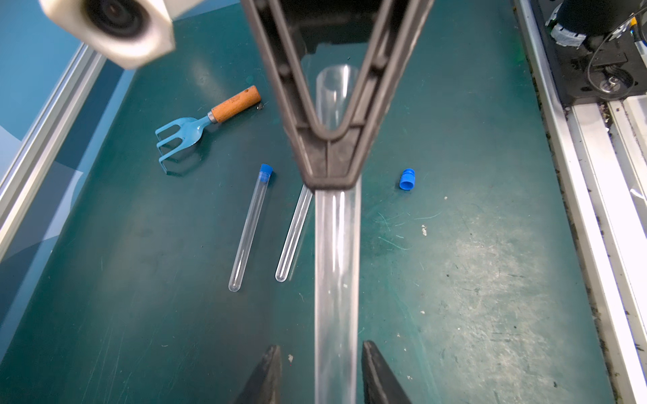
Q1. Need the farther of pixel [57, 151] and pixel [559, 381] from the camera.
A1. Pixel [57, 151]

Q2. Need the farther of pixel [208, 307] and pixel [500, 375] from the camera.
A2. Pixel [208, 307]

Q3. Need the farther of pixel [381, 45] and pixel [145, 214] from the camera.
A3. Pixel [145, 214]

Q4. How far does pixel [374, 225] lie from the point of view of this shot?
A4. 10.0 inches

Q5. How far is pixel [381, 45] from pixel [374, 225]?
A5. 7.8 inches

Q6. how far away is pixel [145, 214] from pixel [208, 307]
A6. 7.3 inches

